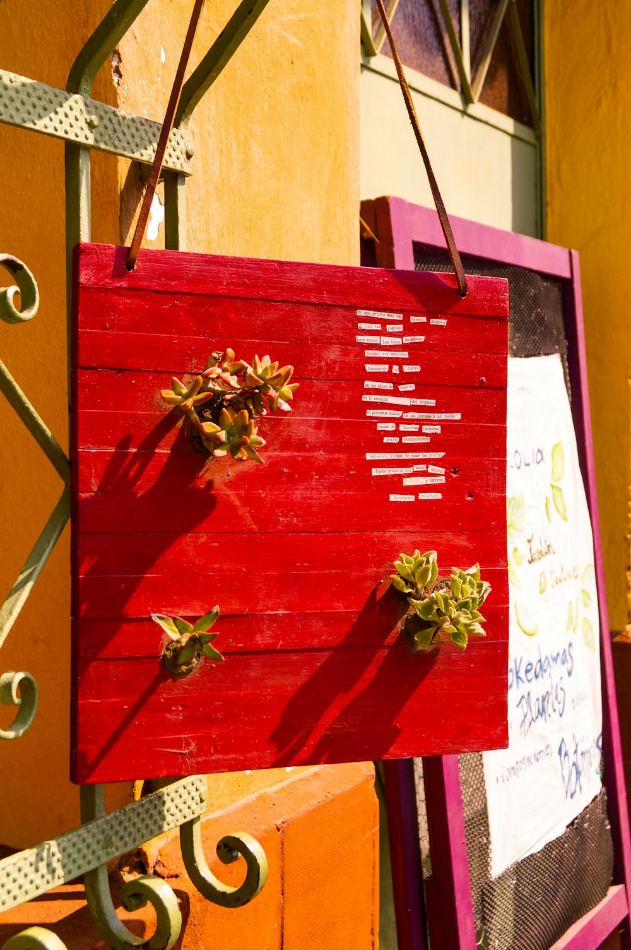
1. Say which is more distant from the camera: the white cloth banner or the red painted plank at x=281, y=516.
The white cloth banner.
2. With the gripper opened to 0.22 metres, will the red painted plank at x=281, y=516 fit between the fingers?
No.
3. Any idea how wide the small succulent sprout at x=440, y=600 is?
About 0.09 metres.
4. Estimate depth: the small succulent sprout at x=440, y=600.
About 1.24 metres.
